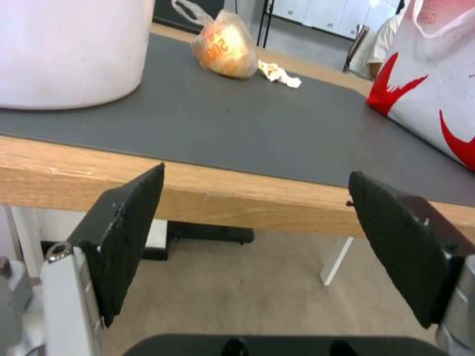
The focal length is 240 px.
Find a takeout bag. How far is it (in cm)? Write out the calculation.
Position in the image: (223, 48)
Endpoints: (191, 46), (243, 23)
Size in pixels = sqrt((243 - 191)^2 + (46 - 23)^2) = 57 px
True size ≈ 8.5 cm
Depth = focal length * true size / size in pixels = 240 * 8.5 / 57 = 35.8 cm
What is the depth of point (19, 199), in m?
0.14
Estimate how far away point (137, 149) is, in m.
0.17
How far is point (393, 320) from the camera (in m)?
1.23
